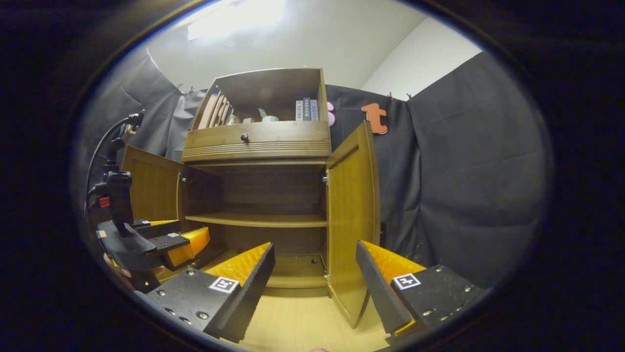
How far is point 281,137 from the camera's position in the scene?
470 millimetres

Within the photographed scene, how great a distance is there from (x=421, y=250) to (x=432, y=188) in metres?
0.468

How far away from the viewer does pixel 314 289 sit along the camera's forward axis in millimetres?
464

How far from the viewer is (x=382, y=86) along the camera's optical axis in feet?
4.883

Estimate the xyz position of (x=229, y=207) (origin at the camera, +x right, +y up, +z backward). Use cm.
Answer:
(-43.3, -16.0, -71.6)

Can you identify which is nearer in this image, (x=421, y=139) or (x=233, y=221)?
(x=233, y=221)

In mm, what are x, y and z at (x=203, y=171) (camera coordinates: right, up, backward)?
(-471, 40, -550)

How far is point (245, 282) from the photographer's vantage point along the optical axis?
0.248 feet

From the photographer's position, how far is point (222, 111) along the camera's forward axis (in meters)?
0.700

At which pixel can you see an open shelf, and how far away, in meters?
(263, 98), 0.788 meters

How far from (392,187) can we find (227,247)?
1.033 metres

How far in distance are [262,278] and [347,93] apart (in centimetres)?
127.6

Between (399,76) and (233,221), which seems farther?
(399,76)

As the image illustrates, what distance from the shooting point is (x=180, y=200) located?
39.5 cm

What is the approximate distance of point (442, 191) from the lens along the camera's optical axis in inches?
27.53

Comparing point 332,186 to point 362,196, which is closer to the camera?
point 362,196

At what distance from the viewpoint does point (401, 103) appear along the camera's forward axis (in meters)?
1.035

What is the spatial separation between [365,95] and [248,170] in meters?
1.069
